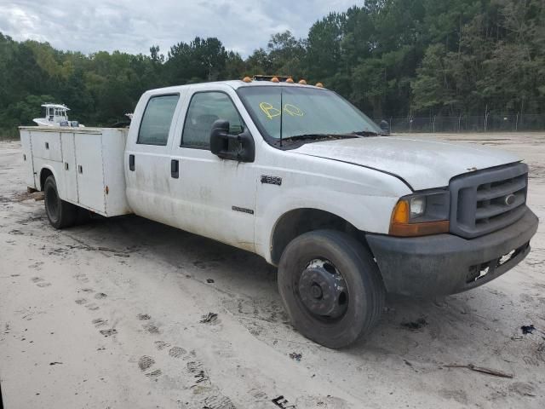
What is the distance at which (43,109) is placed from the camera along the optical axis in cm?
6209

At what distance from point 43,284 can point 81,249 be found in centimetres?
129

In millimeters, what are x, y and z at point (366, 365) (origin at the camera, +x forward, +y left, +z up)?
(3256, -657, -1127)

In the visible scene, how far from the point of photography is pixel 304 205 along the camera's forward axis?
3.48 metres

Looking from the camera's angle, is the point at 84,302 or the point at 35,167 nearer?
the point at 84,302

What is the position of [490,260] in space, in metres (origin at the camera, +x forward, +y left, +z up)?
(3.10, -1.45, -0.37)

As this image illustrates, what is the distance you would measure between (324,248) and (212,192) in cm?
141

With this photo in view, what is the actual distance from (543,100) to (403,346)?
51.5m

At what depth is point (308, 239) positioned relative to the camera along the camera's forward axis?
3.47m

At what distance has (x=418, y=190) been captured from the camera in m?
2.95

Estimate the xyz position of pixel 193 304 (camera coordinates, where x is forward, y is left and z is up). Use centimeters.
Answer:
(425, 72, -91)

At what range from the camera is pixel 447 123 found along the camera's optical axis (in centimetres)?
4872

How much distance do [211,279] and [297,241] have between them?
1654 millimetres

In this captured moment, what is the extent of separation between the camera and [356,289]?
317cm

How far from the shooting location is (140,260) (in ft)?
18.2

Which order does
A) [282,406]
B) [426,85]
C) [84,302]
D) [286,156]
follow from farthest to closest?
[426,85] → [84,302] → [286,156] → [282,406]

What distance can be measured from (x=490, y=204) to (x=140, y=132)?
3782 mm

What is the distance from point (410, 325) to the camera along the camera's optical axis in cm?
385

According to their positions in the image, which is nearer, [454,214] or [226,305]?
[454,214]

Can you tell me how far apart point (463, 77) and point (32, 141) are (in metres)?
54.1

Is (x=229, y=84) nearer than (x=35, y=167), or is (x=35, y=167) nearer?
(x=229, y=84)

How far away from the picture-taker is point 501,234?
10.7ft

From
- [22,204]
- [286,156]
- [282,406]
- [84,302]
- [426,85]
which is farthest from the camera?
[426,85]
